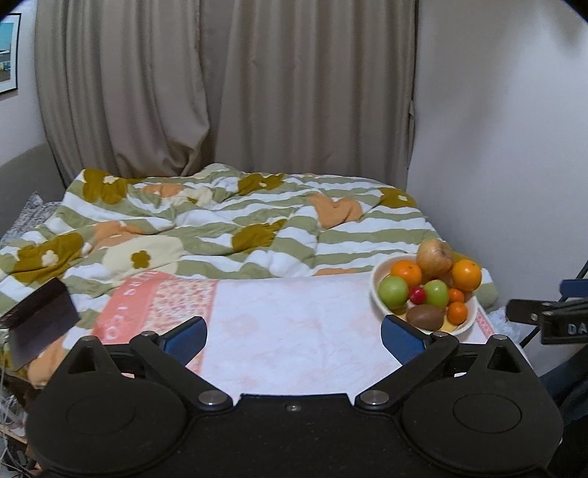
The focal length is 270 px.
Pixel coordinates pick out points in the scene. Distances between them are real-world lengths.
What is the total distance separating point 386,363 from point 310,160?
1.323m

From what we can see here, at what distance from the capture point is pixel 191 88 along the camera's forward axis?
107.0 centimetres

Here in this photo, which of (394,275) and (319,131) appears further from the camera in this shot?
(319,131)

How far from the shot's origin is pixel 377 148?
1473mm

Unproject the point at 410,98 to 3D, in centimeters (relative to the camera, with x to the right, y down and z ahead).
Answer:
(61.6, -84.4, 120.2)

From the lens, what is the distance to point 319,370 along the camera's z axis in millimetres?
340

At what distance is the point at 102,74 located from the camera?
912mm

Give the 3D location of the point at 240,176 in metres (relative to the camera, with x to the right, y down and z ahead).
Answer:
(-0.266, -0.394, 1.299)

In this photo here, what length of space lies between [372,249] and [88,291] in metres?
0.925

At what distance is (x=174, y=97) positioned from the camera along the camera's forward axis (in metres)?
1.080

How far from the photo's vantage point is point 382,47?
106.8 cm

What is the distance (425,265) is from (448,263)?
0.043 metres

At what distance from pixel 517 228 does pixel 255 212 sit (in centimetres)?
95.8

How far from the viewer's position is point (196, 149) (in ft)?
4.085

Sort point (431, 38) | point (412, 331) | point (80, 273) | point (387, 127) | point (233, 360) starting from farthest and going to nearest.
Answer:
point (387, 127)
point (431, 38)
point (80, 273)
point (233, 360)
point (412, 331)

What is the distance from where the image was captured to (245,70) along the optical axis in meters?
1.141

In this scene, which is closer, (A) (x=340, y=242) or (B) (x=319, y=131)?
(A) (x=340, y=242)

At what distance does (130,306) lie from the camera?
39.7cm

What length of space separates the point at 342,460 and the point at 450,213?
4.152 feet

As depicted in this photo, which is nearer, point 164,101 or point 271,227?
point 271,227

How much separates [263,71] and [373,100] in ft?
2.007

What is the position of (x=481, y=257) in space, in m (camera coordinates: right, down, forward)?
(0.728, 0.004, 0.899)

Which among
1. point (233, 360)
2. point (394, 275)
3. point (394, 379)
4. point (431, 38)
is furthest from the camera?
point (431, 38)
